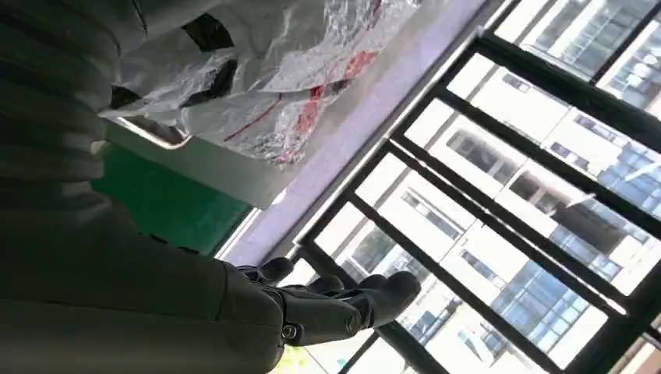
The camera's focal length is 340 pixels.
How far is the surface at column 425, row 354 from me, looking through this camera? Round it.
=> About 2.1 m.
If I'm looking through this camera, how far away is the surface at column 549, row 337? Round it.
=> About 1.9 m.
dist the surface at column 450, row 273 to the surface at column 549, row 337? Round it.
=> About 0.6 m.
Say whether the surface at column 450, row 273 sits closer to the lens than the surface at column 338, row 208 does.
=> Yes.
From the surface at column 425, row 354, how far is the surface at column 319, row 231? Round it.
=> About 1.1 m.
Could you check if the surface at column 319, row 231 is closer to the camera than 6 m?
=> Yes.
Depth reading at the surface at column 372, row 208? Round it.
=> About 2.5 m.
